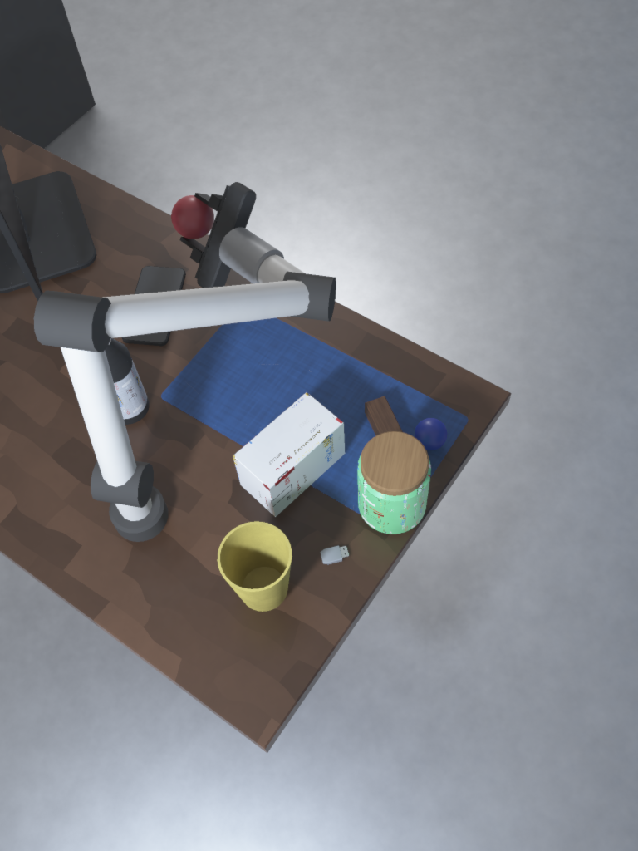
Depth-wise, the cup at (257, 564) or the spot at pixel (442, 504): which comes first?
The cup at (257, 564)
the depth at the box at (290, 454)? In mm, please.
1070 millimeters
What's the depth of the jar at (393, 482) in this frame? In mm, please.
1001 millimeters
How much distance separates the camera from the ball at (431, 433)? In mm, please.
1124 millimeters
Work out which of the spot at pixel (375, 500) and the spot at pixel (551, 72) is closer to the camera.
The spot at pixel (375, 500)
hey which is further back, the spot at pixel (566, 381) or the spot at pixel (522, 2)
The spot at pixel (522, 2)
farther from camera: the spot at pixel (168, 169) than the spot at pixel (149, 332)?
Yes
